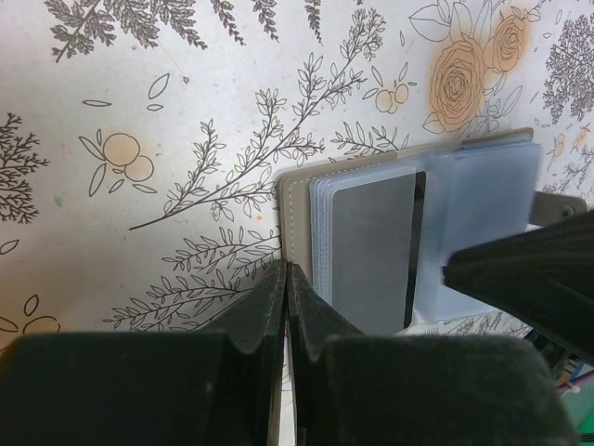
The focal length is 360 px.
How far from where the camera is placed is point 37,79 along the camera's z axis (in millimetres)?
93

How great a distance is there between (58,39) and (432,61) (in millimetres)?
143

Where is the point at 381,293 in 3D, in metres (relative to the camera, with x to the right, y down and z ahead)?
(0.045, 0.033, 0.177)

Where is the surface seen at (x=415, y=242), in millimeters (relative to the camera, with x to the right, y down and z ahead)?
(61, 8, 178)

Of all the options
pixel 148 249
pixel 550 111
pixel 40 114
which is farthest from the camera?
pixel 550 111

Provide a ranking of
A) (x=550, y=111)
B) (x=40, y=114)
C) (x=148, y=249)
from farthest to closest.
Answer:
(x=550, y=111) > (x=148, y=249) > (x=40, y=114)

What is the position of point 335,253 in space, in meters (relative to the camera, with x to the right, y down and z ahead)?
(0.019, 0.011, 0.154)

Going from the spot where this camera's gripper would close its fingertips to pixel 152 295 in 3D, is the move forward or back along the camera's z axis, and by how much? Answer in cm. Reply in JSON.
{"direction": "back", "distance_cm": 2.2}

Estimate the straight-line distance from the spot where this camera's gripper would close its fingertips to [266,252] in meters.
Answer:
0.01

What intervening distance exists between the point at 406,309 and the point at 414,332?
0.03 metres

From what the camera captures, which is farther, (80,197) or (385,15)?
(385,15)

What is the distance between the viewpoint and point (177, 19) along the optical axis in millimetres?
105

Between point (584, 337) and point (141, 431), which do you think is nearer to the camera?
point (141, 431)

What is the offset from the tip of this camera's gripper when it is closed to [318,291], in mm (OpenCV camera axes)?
(10, 1, -43)

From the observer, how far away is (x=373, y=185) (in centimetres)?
15.2

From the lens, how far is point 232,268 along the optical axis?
0.461ft

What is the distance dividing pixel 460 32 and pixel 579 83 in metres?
0.13

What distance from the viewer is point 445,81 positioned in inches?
6.65

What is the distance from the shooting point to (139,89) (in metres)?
0.11

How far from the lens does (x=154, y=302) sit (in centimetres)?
12.8

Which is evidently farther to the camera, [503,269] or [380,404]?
[503,269]

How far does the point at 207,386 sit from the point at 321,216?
0.11 metres

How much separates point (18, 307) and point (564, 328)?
19.5 cm

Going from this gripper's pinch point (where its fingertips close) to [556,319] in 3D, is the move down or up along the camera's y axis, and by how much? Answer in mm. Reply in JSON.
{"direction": "down", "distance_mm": 19}

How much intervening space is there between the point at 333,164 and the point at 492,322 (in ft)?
0.67

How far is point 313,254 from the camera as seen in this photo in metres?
0.15

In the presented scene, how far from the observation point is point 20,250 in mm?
103
